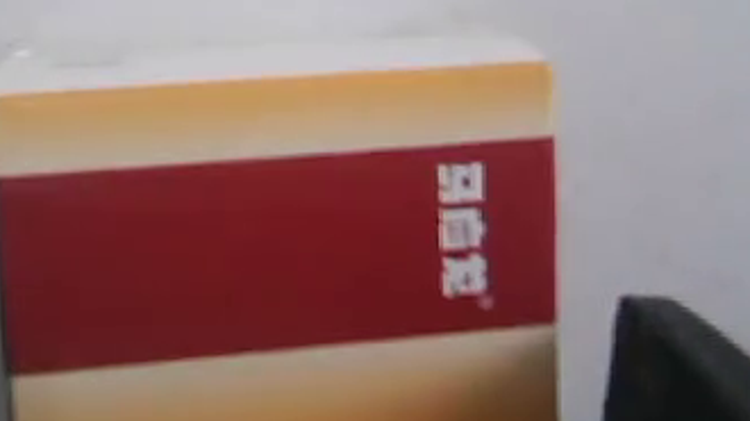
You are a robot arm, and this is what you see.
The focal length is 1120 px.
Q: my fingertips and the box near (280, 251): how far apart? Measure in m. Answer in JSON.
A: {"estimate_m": 0.015}
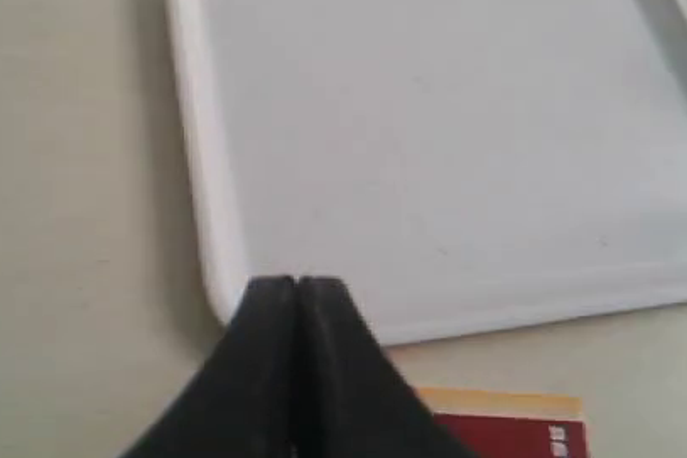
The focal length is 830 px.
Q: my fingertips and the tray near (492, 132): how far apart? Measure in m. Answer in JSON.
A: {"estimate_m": 0.262}
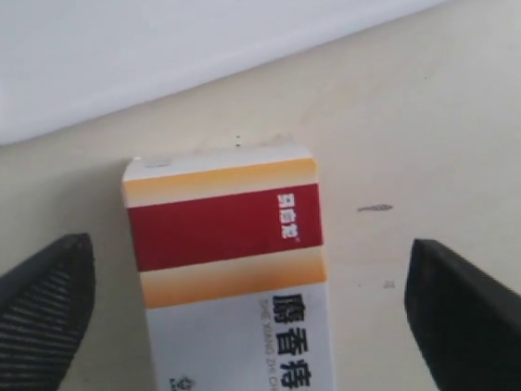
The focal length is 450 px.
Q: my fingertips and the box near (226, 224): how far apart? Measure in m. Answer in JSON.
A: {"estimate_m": 0.022}
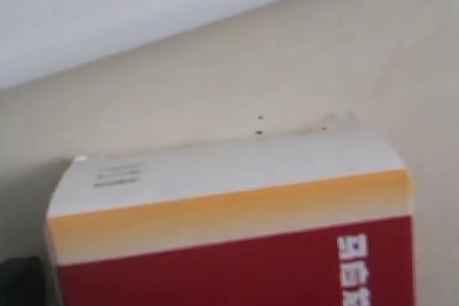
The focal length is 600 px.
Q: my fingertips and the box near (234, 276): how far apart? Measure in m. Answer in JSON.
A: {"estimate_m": 0.025}
